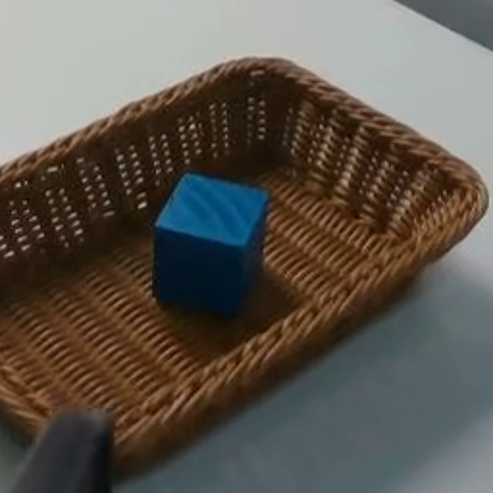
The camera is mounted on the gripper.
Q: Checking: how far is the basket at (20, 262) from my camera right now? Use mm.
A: Approximately 653 mm
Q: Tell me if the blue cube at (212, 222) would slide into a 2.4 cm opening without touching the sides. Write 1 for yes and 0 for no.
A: 0
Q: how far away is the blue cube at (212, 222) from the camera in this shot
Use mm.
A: Approximately 608 mm
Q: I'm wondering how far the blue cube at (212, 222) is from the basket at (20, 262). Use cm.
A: Approximately 11.7 cm
